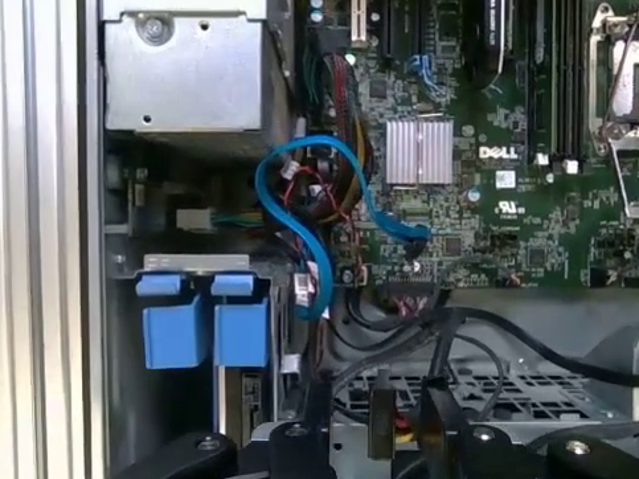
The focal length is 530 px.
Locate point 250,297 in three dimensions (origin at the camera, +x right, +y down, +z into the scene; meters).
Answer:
(-0.029, 0.024, 0.223)

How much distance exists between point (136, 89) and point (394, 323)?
0.219m

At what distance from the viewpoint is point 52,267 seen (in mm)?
376

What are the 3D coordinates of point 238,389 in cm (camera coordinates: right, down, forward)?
(-3.5, 6.5, 22.7)

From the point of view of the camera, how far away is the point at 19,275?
1.232 ft

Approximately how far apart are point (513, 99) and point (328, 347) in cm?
21.2

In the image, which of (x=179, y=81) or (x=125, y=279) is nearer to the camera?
(x=179, y=81)

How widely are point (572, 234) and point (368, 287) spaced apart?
5.72 inches

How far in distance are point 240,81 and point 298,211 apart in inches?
4.25

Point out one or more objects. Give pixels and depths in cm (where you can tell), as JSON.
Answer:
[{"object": "blue-framed disk", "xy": [175, 331], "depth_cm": 22.1}, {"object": "drive cage", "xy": [535, 392], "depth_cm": 32.5}, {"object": "red-and-yellow disk wire", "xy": [402, 425]}]

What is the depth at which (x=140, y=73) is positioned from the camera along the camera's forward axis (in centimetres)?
20.9

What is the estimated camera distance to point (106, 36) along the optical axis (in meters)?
0.208

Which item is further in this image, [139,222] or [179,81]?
[139,222]

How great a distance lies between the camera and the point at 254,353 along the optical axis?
8.72 inches

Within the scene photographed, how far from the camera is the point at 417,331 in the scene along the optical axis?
1.193ft

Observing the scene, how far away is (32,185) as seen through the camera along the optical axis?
0.374 meters

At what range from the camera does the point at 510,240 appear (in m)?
0.352

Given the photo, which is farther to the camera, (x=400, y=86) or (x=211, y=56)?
(x=400, y=86)
